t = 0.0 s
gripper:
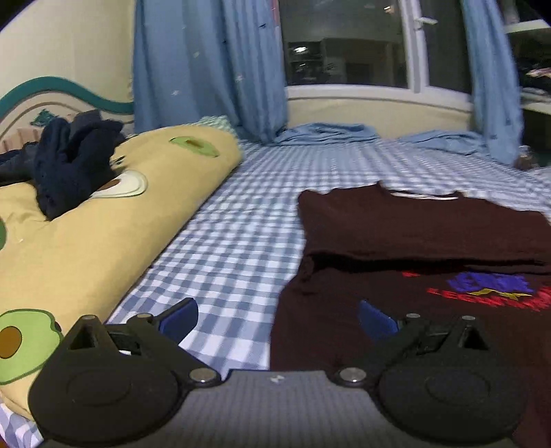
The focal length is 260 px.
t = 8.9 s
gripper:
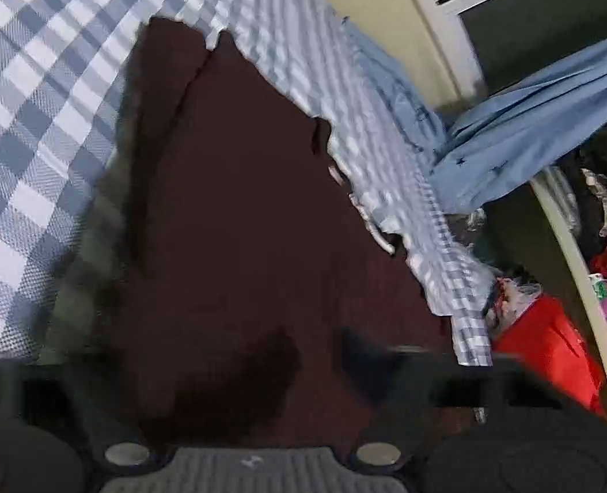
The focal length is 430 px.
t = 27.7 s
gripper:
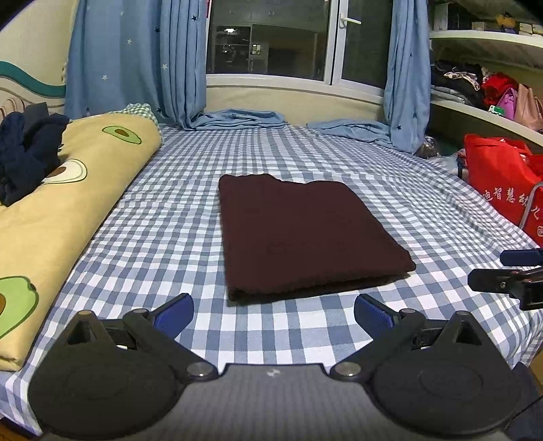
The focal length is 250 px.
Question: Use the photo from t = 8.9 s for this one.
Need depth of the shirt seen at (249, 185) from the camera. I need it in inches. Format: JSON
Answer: {"result_in": 8.9}

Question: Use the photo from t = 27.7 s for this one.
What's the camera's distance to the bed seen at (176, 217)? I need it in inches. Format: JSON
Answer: {"result_in": 18.5}

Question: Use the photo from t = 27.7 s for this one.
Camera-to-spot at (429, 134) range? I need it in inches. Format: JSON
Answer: {"result_in": 48.9}

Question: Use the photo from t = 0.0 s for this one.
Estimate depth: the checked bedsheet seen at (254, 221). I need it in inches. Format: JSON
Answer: {"result_in": 18.1}

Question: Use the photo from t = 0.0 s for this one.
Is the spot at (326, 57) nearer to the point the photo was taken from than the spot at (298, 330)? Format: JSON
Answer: {"result": false}

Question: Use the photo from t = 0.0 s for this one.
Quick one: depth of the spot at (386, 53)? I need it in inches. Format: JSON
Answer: {"result_in": 44.4}

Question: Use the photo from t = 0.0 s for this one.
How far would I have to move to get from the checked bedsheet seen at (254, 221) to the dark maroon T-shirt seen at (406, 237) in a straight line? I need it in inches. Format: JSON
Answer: {"result_in": 10.4}

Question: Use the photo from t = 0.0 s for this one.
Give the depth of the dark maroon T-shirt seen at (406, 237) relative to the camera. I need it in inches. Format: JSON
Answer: {"result_in": 12.1}

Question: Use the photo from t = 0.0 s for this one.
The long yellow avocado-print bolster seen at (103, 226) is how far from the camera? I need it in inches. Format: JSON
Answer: {"result_in": 12.1}

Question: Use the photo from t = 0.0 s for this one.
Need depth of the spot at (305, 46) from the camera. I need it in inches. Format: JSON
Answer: {"result_in": 46.9}

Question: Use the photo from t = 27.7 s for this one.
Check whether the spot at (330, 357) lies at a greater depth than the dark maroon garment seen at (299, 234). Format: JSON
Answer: {"result": false}

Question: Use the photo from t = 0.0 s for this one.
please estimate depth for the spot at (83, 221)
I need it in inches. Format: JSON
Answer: {"result_in": 11.5}

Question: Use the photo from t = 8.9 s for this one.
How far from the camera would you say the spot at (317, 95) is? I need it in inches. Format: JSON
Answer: {"result_in": 19.9}

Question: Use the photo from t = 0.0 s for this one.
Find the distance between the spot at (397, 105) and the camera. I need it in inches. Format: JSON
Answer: {"result_in": 46.2}

